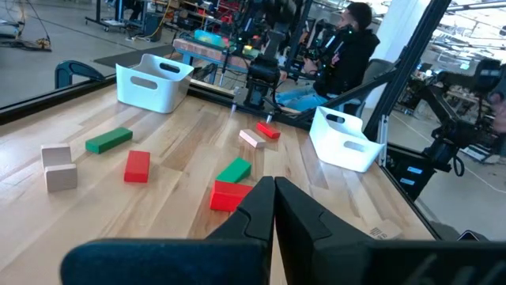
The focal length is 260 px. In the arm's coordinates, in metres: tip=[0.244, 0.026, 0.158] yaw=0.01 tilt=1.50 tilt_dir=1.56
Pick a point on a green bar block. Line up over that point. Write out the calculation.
Green bar block: pixel (100, 143)
Spot straight below the gripper: below the picture
Gap right in the picture ≈ -0.213 m
Gap up in the picture ≈ 0.264 m
Picture right, in the arm's axes = (cos(yaw), sin(yaw)) = (cos(0.01), sin(0.01)) = (1.000, 0.010)
Picture up, in the arm's axes = (-sin(yaw), cos(yaw)) = (-0.010, 1.000)
Move = gap right × picture right + gap up × picture up = -0.213 × (1.000, 0.010) + 0.264 × (-0.010, 1.000) = (-0.216, 0.262) m
New position = tip + move = (0.244, 0.026) + (-0.216, 0.262) = (0.028, 0.288) m
Distance to move = √((-0.216)² + 0.262²) = 0.340 m
Lined up before the move (within 0.02 m)? 0.340 ≥ 0.02, so no
